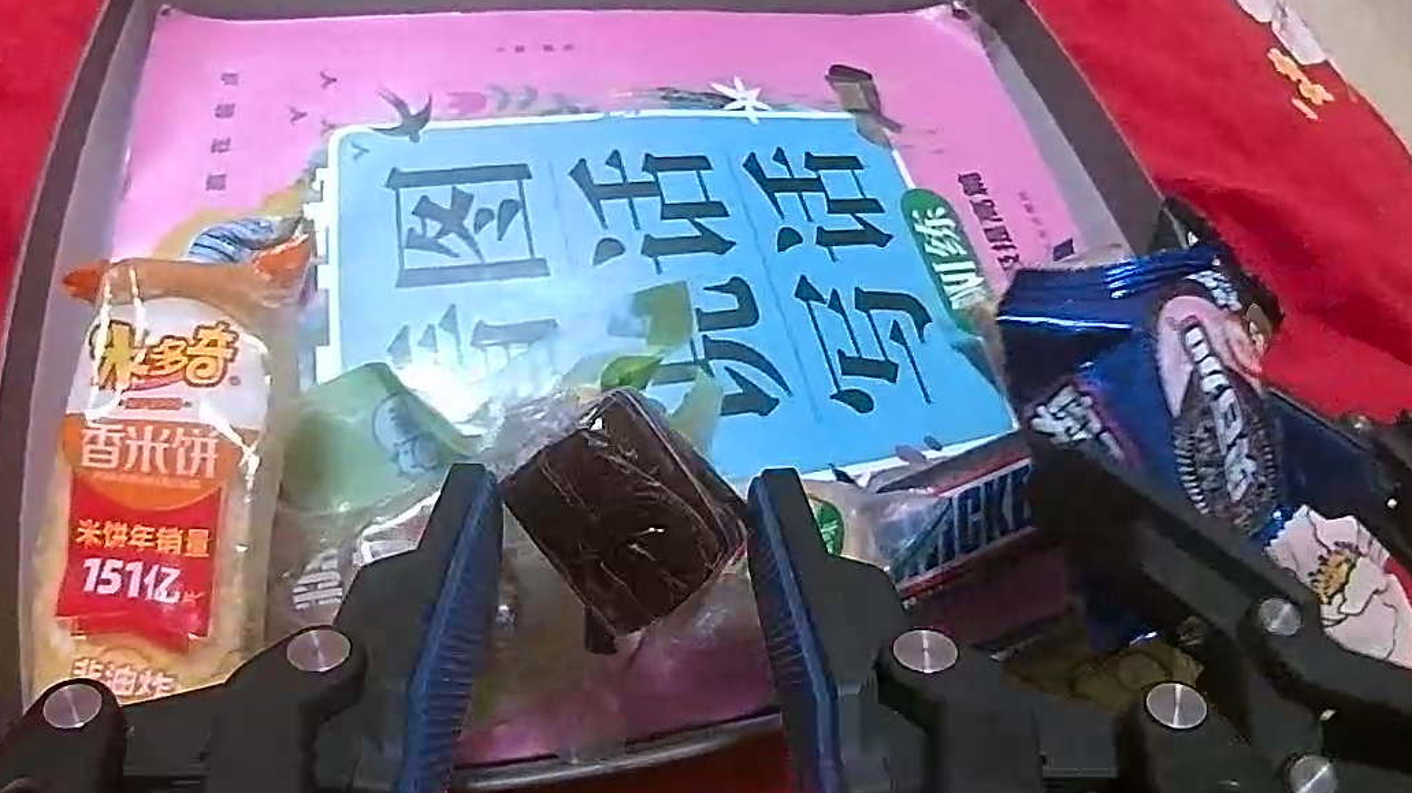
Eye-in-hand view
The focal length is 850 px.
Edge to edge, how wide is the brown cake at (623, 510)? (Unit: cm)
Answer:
2.5 cm
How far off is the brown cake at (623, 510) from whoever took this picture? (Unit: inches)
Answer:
4.2 in
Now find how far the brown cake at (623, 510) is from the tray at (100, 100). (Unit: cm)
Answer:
17.9 cm
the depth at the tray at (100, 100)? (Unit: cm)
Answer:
18.9 cm
